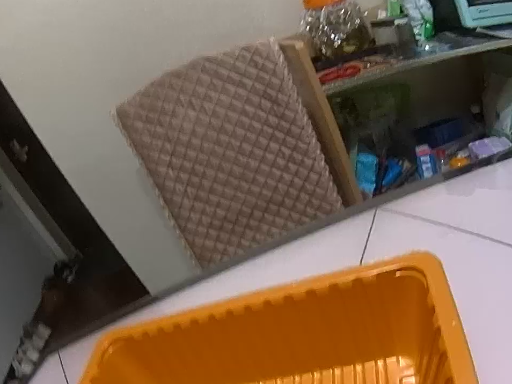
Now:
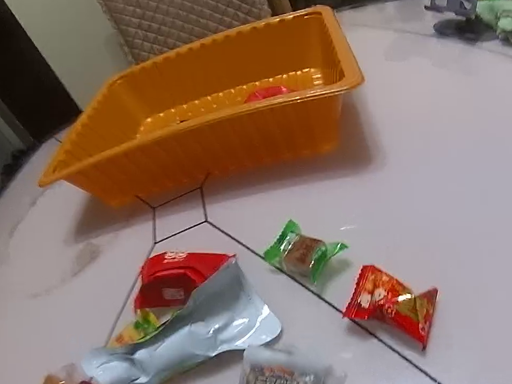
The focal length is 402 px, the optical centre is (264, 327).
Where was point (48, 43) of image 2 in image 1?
[75, 171]
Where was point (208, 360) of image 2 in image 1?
out of view
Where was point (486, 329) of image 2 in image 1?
out of view
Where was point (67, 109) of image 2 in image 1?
hidden
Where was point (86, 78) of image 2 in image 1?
[118, 213]
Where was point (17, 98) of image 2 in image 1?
[59, 207]
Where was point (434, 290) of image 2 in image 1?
out of view
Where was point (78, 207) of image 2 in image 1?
out of view
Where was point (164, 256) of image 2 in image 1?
out of view
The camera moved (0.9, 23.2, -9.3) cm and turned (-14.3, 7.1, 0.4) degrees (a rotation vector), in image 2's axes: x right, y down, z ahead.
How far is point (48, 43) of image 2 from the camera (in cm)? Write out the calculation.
In image 1: (75, 171)
Lens distortion: too large to triangulate
Estimated depth ≈ 96.1 cm
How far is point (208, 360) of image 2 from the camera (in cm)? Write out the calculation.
In image 1: out of view, so can't triangulate
Estimated depth ≈ 23.3 cm
